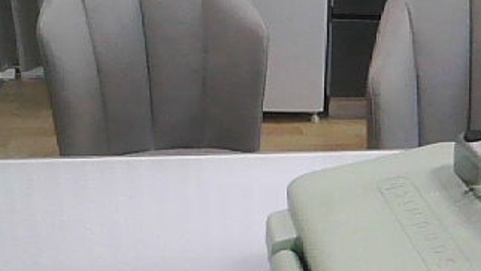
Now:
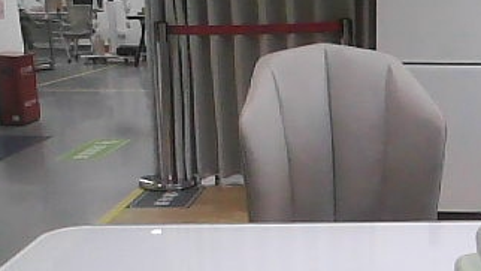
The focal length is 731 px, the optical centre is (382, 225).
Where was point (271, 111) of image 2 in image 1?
[74, 14]
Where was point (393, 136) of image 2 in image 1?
[212, 44]
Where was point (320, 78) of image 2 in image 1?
out of view
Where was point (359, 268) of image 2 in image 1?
[175, 210]
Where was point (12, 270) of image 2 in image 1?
out of view
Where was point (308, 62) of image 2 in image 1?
out of view
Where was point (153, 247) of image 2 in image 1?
out of view
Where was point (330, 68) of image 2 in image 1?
out of view
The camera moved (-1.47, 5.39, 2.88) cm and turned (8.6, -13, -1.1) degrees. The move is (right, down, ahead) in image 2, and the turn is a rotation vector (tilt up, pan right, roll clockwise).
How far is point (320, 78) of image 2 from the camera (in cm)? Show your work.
Same point in image 1: out of view, so can't triangulate
Estimated depth ≈ 175.7 cm
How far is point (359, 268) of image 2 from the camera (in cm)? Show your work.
Same point in image 1: (175, 210)
Lens distortion: small
With the camera's turn undone = (175, 210) rotated by (-8.6, 13, 1.1) degrees = (345, 317)
Disparity in y = 317 - 268 = 49 px
Pixels from centre = 317 - 225 = 92 px
Depth = (focal length * move down - pixels from centre * move ahead) / disparity = (731 * 5.39 - 92 * 2.88) / 49 = (3940.09 - 264.96) / 49 = 3675.13 / 49 = 75.0 cm
